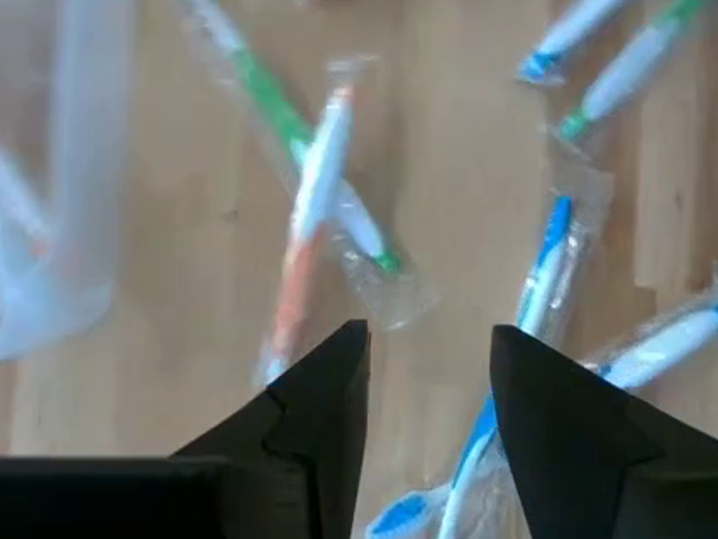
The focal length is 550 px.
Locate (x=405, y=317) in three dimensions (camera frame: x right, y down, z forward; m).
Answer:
(0.021, 0.021, 0.240)

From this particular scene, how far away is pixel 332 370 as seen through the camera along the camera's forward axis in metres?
0.083

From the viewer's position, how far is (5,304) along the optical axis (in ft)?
0.796

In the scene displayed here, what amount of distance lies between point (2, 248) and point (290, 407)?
0.220m

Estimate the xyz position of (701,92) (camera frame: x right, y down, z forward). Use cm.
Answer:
(15.8, -8.1, 24.2)

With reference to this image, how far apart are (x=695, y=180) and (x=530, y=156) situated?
0.249 feet

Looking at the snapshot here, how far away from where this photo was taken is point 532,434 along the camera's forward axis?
0.083m

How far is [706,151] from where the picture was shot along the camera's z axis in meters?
0.241

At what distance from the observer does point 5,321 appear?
243 mm

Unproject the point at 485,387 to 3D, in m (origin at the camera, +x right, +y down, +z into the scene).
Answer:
(0.055, 0.051, 0.236)

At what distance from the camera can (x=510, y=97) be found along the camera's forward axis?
244 mm

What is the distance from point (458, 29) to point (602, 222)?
0.110 metres

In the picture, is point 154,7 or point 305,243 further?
point 154,7

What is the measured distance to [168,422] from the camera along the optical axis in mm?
240

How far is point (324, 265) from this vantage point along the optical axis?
0.242 metres

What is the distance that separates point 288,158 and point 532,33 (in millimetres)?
126

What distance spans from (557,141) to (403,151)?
70 millimetres

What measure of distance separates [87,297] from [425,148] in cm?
16.2

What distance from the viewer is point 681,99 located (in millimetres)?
242
